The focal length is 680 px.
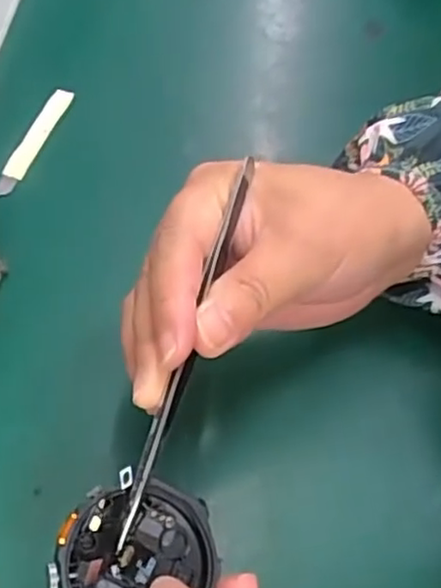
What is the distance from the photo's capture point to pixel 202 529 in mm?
210

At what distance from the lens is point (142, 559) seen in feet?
0.67

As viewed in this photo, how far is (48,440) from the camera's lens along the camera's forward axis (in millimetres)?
283

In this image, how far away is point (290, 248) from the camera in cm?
22.9

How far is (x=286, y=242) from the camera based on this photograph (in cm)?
23.1

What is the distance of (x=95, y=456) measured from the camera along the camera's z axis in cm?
28.5

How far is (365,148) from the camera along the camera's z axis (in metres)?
0.30

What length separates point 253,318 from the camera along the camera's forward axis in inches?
8.63
